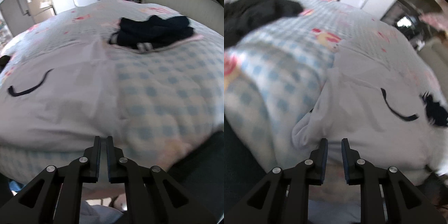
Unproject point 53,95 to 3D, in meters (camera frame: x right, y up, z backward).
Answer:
(-0.088, 0.027, -0.146)

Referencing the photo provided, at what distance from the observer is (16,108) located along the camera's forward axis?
0.147 metres

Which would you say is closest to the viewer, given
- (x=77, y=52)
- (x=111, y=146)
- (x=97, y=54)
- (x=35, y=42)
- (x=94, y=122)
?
(x=111, y=146)

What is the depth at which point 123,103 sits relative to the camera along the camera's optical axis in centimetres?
14.0

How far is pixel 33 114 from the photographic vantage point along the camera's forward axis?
133 mm

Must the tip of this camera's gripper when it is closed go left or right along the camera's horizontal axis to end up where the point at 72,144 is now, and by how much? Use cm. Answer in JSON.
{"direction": "left", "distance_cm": 3.8}

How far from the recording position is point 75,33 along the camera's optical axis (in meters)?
0.347

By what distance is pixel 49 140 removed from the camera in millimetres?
116

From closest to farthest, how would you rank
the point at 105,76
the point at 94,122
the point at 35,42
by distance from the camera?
the point at 94,122
the point at 105,76
the point at 35,42

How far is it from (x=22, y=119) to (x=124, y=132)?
0.160 meters

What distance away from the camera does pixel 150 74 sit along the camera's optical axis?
168mm

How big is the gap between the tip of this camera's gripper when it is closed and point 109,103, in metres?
0.049

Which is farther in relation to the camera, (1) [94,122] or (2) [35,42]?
(2) [35,42]

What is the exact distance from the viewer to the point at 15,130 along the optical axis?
0.117 m

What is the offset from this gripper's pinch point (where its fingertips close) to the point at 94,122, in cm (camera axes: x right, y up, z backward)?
(-1.1, 2.6, 0.6)

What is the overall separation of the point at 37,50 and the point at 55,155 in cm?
46.7

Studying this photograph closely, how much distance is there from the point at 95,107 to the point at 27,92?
0.562 feet

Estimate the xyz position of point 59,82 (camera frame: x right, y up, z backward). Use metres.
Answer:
(-0.087, 0.051, -0.161)

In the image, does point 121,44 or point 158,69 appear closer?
point 158,69

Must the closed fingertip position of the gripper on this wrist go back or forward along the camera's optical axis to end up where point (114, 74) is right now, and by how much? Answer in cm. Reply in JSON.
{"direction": "forward", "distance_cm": 3.3}

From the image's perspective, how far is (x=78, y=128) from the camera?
0.394ft

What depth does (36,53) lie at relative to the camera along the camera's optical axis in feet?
1.019

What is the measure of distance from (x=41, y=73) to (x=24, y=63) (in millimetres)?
215

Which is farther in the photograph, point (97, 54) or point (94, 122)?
point (97, 54)

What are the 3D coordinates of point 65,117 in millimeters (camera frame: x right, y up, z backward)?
(-59, -7, -126)

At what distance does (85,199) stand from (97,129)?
9.5 cm

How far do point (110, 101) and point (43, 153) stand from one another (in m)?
0.117
